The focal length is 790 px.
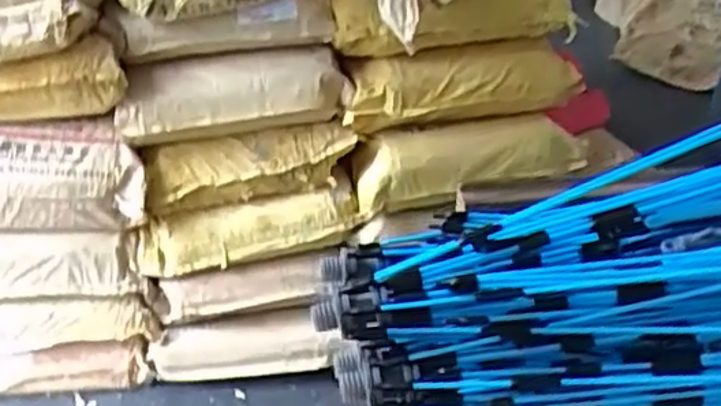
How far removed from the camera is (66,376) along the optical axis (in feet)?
4.875

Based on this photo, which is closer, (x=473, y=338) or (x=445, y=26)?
(x=473, y=338)

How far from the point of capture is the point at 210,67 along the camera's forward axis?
53.09 inches

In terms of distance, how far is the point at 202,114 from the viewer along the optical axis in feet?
4.437

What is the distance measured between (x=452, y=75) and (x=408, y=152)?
0.525ft

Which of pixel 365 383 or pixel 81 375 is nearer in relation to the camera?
pixel 365 383

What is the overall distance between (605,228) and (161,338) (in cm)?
124.2

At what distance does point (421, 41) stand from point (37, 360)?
913mm

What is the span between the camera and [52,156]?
1.316 m

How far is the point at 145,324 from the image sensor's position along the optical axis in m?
1.484

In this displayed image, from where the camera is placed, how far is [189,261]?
1.457m

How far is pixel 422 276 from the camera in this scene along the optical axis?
1.216 ft

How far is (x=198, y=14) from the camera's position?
50.66 inches

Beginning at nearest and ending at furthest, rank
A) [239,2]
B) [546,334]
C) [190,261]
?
[546,334], [239,2], [190,261]

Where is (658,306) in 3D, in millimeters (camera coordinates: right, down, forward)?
(132, 45, 365)

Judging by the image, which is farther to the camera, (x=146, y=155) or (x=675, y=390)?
(x=146, y=155)

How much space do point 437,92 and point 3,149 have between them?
29.68 inches

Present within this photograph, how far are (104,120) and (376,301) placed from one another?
1052 mm

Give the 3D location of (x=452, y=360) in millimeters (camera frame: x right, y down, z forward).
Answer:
(42, 71, 373)

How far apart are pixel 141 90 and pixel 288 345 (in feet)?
1.855

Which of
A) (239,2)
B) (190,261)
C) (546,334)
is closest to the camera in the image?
(546,334)

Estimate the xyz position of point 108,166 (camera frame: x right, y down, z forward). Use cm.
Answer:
(-43.5, -6.3, 134.7)

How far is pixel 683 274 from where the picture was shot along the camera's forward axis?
0.356 metres
